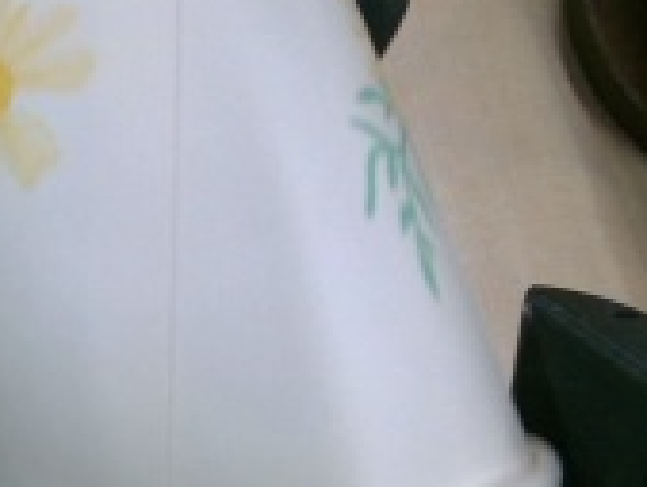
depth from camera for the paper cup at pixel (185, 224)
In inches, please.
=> about 2.7 in
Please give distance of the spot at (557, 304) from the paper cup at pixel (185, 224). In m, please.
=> about 0.041 m
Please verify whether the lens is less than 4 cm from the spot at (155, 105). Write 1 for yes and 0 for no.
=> 0
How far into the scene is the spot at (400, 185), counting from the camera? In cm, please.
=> about 8.1 cm
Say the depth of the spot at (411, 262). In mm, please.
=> about 78 mm
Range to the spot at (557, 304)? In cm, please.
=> about 9.1 cm
